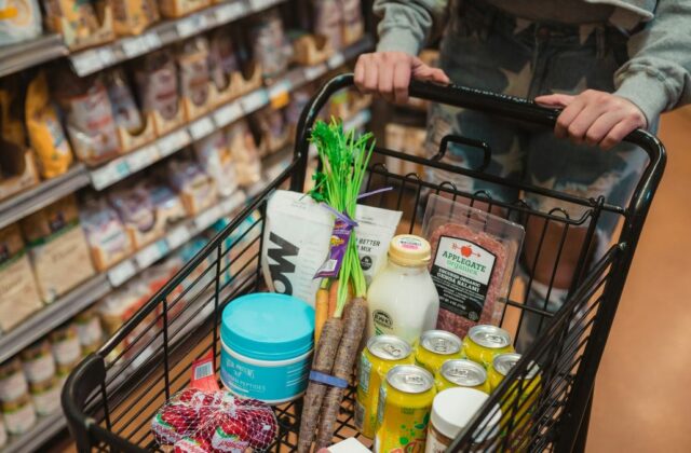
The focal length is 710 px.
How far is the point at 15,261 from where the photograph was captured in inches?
76.5

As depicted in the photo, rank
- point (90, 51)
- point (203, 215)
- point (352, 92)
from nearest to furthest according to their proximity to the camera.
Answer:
1. point (90, 51)
2. point (203, 215)
3. point (352, 92)

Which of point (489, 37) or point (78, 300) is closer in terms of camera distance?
point (489, 37)

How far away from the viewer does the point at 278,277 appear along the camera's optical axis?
4.01 ft

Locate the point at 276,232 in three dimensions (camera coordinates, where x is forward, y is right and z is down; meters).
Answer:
(1.21, -0.12, 0.01)

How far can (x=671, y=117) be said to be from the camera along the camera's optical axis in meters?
5.10

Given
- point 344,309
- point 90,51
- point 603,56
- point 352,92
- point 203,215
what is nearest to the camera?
point 344,309

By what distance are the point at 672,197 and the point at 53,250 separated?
3.24 meters

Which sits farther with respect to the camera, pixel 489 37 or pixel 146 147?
pixel 146 147

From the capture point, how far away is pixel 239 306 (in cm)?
113

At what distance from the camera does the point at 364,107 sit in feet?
11.6

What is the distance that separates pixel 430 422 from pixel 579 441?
0.53 metres

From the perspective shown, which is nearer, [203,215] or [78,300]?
[78,300]

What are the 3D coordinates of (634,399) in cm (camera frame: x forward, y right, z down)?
(234, 95, 57)

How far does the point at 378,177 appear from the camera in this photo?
255 cm

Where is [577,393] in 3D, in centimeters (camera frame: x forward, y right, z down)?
(113, 37, 27)

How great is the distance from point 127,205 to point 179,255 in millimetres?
347

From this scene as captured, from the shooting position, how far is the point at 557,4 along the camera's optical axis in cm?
135

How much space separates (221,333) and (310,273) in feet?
0.62

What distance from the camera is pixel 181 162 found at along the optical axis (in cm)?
254

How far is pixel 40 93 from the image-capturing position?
1.92 m

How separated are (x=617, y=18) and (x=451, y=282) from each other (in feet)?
1.88

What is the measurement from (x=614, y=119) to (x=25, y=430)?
1874 mm
